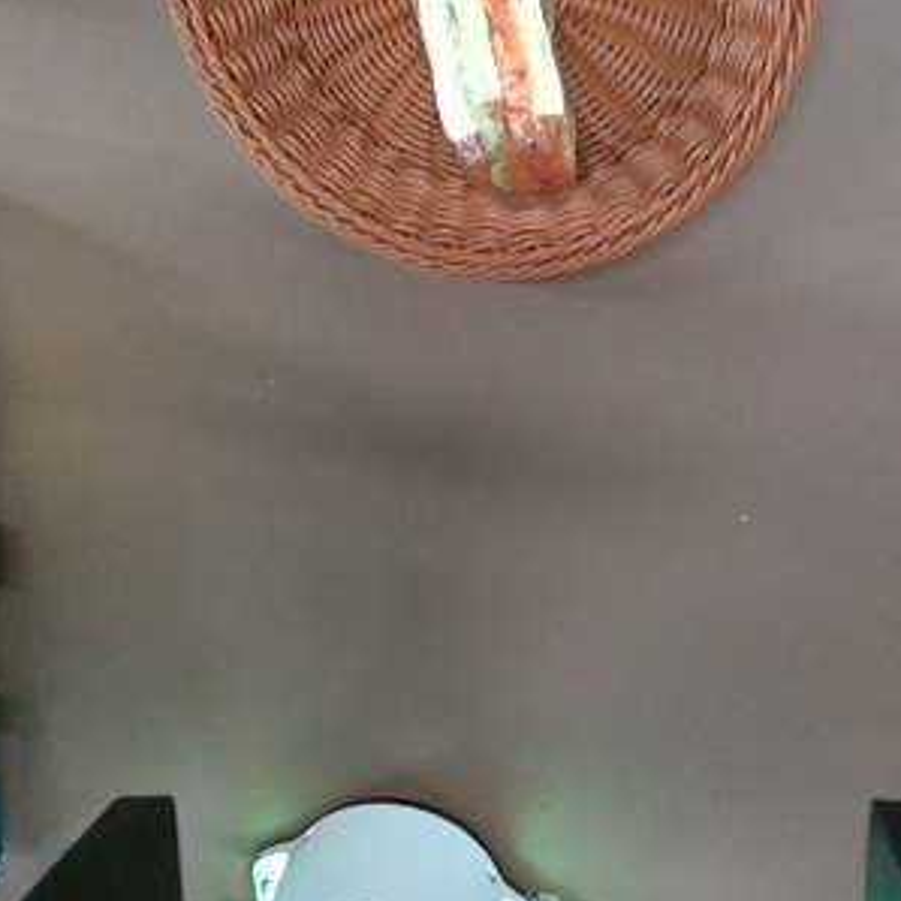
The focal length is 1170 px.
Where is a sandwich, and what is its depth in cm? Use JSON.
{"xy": [486, 22], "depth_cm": 47.9}
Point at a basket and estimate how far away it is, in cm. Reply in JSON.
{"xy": [688, 155], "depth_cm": 55.7}
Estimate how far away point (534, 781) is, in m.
0.744
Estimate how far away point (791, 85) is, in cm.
57.3
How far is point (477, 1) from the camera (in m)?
0.484
